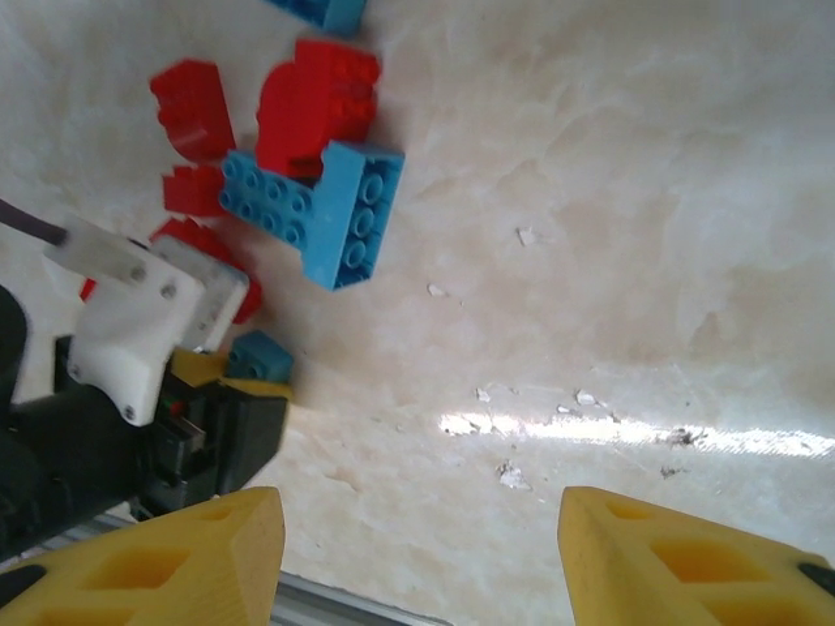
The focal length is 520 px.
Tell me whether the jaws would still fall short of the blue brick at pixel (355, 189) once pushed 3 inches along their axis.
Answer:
Yes.
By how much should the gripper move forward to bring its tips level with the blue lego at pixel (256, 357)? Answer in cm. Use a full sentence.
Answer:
Counting only the direction the gripper points, the blue lego at pixel (256, 357) is ahead of the jaw tips by 18.5 centimetres.
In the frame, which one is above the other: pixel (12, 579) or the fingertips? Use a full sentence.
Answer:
The fingertips appear above pixel (12, 579) in the frame.
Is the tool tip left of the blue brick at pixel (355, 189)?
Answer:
No.
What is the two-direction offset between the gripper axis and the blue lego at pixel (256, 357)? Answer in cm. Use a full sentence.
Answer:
To line the gripper up with the blue lego at pixel (256, 357) in its own frame, it should move 9.2 centimetres to the left and 7.5 centimetres down.
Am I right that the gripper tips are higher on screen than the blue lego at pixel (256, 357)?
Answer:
No.
